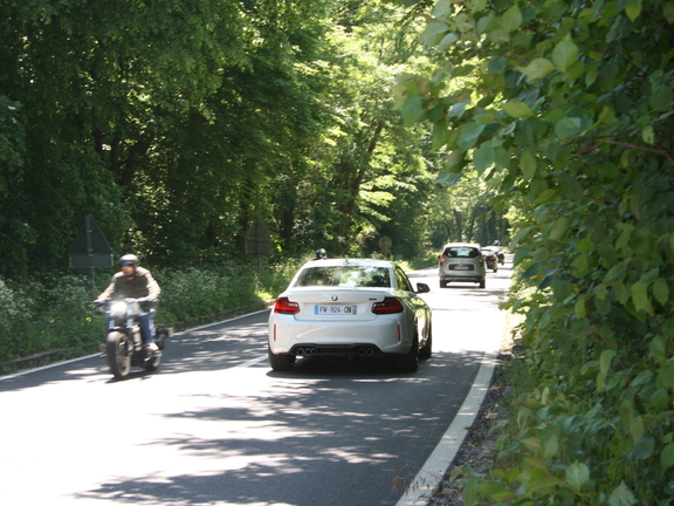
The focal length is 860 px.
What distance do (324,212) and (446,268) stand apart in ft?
30.6

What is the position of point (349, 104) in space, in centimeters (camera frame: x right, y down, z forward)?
(47, -570, 3326)

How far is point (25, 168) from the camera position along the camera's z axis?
19.6 m

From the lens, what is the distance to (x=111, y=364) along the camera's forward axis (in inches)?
447

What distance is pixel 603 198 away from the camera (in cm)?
373

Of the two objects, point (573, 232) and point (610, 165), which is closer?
point (610, 165)

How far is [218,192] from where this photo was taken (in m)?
29.6

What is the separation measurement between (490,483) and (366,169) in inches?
1626

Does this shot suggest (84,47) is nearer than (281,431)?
No

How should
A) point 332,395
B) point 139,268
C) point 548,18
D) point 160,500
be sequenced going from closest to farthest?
point 548,18 < point 160,500 < point 332,395 < point 139,268

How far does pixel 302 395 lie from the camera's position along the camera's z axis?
1006 cm

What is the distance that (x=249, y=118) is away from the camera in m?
26.7

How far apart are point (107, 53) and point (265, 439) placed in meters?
12.5

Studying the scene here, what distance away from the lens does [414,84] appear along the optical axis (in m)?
2.96

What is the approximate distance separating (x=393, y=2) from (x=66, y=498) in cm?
375

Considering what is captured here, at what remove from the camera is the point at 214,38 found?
728 inches

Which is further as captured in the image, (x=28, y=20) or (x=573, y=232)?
(x=28, y=20)

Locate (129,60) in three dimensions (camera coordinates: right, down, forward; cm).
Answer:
(-450, -417, 1869)

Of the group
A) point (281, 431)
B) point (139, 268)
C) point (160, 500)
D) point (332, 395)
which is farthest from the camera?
point (139, 268)

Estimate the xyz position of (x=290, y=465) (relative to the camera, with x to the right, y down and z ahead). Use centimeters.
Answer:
(-35, 162, 661)

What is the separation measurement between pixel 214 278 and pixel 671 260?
916 inches

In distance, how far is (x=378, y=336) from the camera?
11335 millimetres

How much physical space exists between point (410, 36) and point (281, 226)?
29.9 metres
